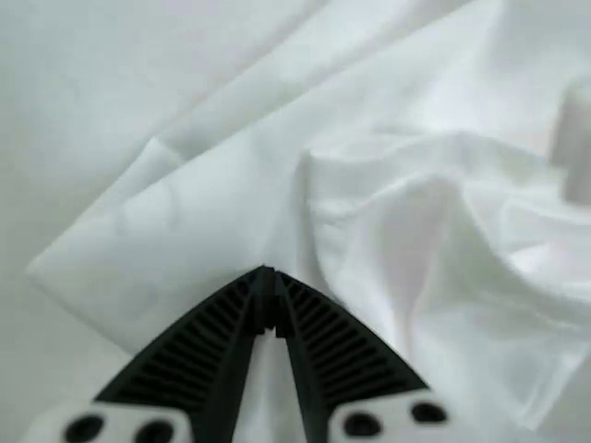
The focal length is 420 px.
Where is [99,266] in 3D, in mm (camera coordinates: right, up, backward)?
(-65, -15, -138)

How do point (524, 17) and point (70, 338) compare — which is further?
point (70, 338)

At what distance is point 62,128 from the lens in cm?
12.5

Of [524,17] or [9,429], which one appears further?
[9,429]

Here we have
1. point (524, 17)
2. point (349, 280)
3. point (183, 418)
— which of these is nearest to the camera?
point (183, 418)

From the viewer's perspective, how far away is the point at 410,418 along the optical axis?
7.5 centimetres

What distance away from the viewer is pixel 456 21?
115mm

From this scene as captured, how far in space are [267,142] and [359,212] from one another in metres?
0.036

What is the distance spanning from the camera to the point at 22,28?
114 mm

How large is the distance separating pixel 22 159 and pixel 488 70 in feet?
0.461

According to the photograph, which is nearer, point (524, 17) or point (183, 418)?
point (183, 418)

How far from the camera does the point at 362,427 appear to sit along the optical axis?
0.076 metres

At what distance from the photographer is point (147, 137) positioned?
4.94 inches

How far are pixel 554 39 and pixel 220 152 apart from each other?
99 millimetres

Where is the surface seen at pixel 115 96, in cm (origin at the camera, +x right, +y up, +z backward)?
(-5.2, 3.6, -12.1)

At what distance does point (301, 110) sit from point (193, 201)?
0.043 metres

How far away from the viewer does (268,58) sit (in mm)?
117

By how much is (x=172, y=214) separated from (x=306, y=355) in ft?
0.214

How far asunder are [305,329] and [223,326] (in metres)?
0.020

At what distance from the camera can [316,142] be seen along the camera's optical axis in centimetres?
12.6

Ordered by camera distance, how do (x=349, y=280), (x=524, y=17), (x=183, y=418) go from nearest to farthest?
1. (x=183, y=418)
2. (x=524, y=17)
3. (x=349, y=280)

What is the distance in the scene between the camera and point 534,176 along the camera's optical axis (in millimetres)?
129

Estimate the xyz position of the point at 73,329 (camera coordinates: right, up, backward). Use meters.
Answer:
(-0.080, -0.039, -0.151)
